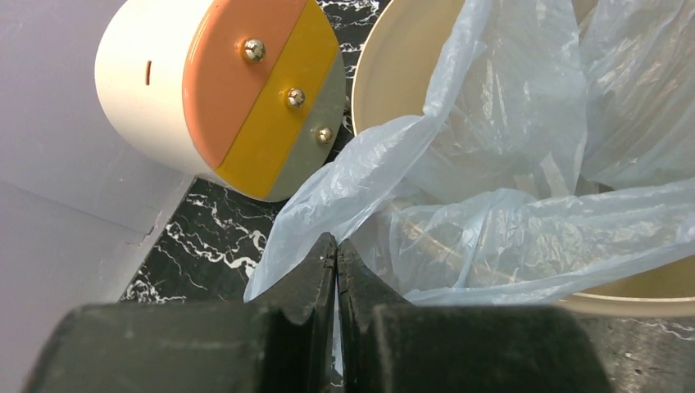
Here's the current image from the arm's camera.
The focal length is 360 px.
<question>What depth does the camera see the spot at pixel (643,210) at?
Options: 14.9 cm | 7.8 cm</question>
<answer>14.9 cm</answer>
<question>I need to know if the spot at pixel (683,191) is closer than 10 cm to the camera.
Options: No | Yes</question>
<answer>No</answer>
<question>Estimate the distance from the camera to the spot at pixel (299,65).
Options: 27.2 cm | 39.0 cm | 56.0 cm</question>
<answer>39.0 cm</answer>
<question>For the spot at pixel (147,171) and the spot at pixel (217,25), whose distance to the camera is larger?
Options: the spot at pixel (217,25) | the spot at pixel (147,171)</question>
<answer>the spot at pixel (147,171)</answer>
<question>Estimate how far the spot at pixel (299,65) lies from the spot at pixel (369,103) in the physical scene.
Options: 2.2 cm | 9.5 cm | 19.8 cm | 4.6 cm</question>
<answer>19.8 cm</answer>
